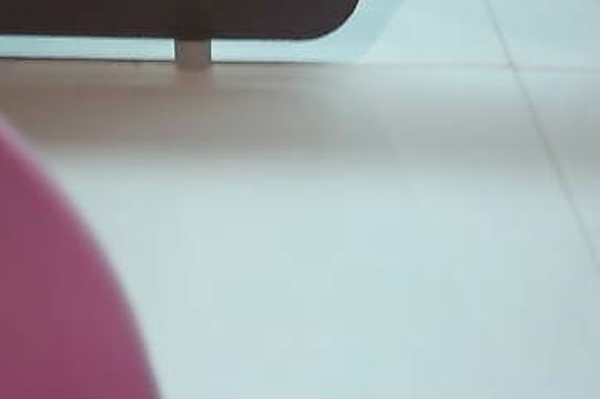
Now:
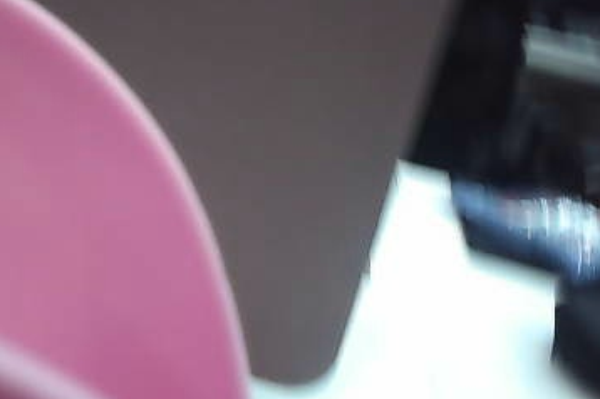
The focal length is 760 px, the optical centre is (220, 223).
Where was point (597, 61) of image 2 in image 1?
out of view
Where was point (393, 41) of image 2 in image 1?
out of view
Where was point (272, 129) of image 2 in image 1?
out of view
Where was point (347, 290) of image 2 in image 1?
out of view
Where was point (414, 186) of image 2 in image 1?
out of view
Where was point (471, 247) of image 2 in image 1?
out of view
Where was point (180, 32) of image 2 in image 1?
out of view
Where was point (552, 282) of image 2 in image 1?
out of view
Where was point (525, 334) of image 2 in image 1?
out of view
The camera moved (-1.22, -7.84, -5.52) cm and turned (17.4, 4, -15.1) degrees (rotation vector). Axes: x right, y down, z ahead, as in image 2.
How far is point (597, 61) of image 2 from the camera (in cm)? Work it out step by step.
Match in image 1: out of view, so can't triangulate
Estimated depth: about 333.0 cm
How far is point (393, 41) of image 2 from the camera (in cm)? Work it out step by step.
Match in image 1: out of view, so can't triangulate
Estimated depth: about 44.7 cm
